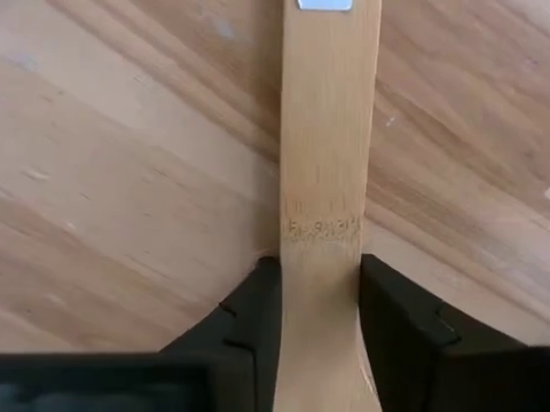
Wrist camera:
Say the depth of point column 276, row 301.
0.08 metres.
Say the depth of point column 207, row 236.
0.10 metres.
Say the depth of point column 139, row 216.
0.09 metres.
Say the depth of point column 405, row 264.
0.10 metres.
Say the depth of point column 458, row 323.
0.07 metres.
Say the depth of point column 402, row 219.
0.09 metres.
